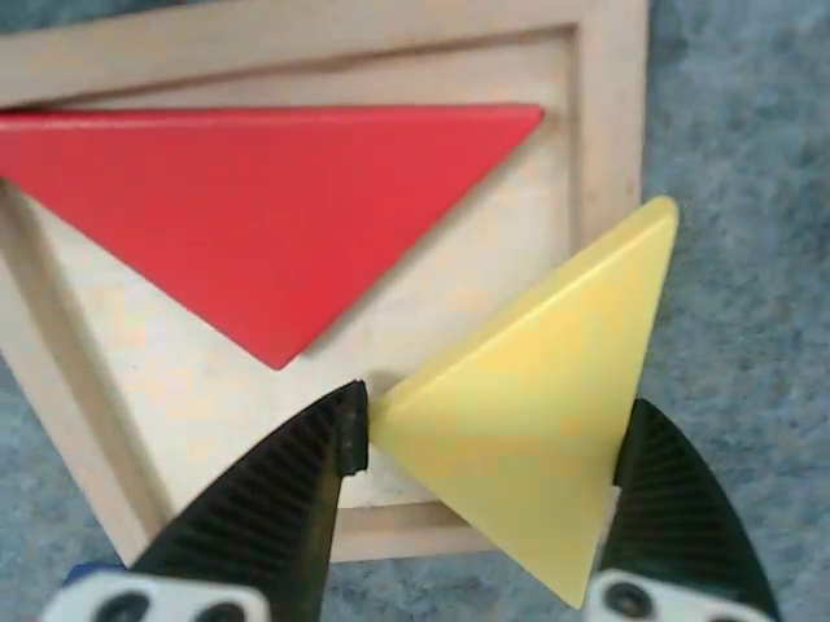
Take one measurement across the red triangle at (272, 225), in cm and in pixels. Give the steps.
Actual size ≈ 5.5 cm
Endpoints: (271, 109), (275, 368)
Size in the image = √((275 - 271)² + (368 - 109)²) = 259 px
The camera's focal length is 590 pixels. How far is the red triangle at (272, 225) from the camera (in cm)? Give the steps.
Depth = focal length × actual size / size in the image = 590 × 5.5 / 259 = 12.5 cm
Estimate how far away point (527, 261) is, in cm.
12.4
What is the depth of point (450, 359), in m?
0.110
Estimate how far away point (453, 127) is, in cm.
10.7
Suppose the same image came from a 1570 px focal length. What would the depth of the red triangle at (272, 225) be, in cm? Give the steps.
Depth = focal length × actual size / size in the image = 1570 × 5.5 / 259 = 33.3 cm
